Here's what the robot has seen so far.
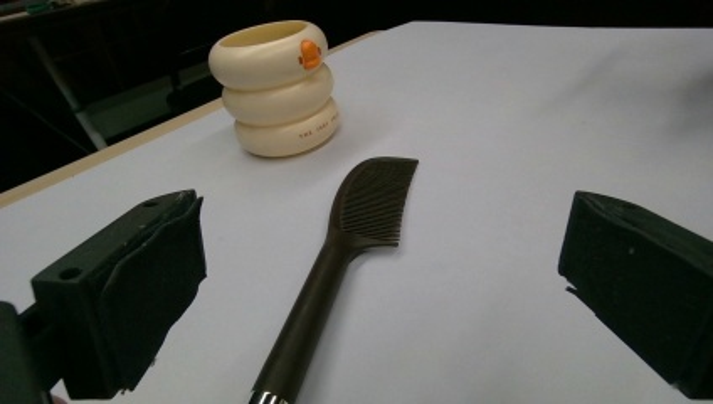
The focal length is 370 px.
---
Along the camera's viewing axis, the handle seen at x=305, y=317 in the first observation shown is 6.9 inches out.
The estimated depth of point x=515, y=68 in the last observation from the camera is 17.1 inches.
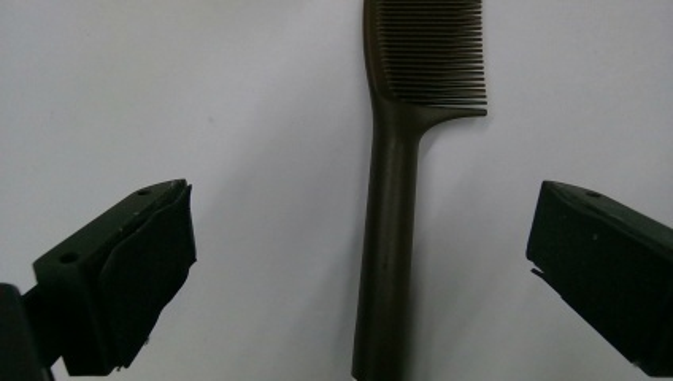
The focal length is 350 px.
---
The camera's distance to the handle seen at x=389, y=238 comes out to 4.9 inches.
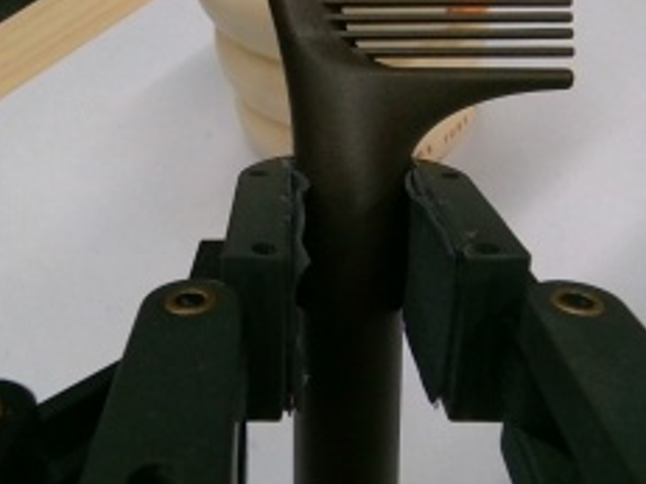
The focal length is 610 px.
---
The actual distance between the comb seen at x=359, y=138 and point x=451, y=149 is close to 6.3 inches.
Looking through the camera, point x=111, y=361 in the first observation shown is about 2.4 inches away.
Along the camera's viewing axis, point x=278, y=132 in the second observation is 6.4 inches out.
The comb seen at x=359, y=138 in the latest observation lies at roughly 3.7 inches from the camera.
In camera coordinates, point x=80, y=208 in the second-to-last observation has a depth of 7.0 inches.
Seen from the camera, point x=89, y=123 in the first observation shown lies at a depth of 56.1 inches.
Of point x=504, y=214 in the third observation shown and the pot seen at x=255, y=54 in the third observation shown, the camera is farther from point x=504, y=214 in the third observation shown.
